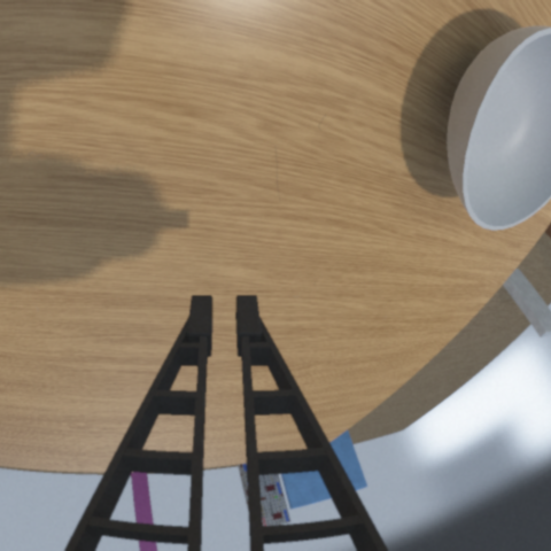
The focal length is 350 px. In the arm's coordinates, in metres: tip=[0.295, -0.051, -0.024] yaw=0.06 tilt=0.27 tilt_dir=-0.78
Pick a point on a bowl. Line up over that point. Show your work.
Bowl: pixel (519, 123)
Spot straight below the gripper: (199, 200)
Error right in the image ≈ 0.220 m
Error up in the image ≈ 0.058 m
Image right, in the arm's axes = (cos(yaw), sin(yaw)) = (cos(0.06), sin(0.06)) = (0.998, 0.060)
Image up, in the arm's axes = (-sin(yaw), cos(yaw)) = (-0.060, 0.998)
Move = error right · image right + error up · image up = 0.220 · (0.998, 0.060) + 0.058 · (-0.060, 0.998) = (0.216, 0.071) m
New position = tip + move = (0.295, -0.051) + (0.216, 0.071) = (0.511, 0.020) m
Length of the move = √(0.216² + 0.071²) = 0.227 m
Already lined up (within 0.02 m)? 0.227 ≥ 0.02, so no
